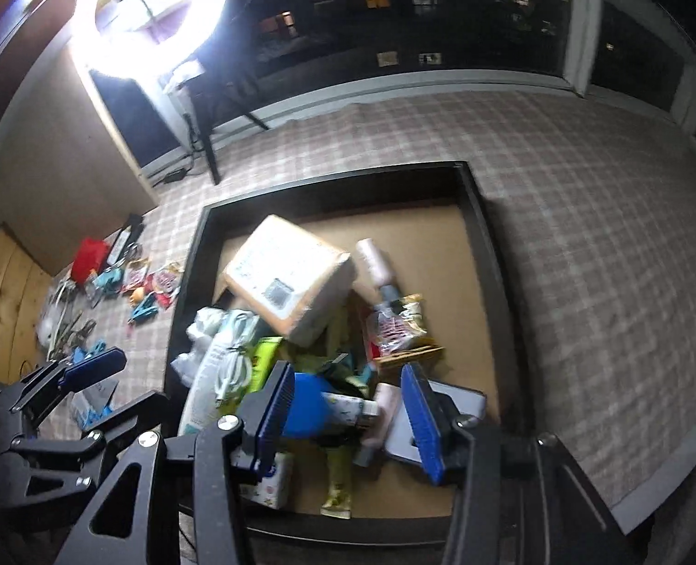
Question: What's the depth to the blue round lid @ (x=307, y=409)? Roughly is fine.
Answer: around 17 cm

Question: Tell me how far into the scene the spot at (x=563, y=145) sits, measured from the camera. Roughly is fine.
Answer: around 31 cm

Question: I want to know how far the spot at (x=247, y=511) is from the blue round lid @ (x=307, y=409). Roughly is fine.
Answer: around 14 cm

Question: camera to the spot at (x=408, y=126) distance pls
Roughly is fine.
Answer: around 37 cm

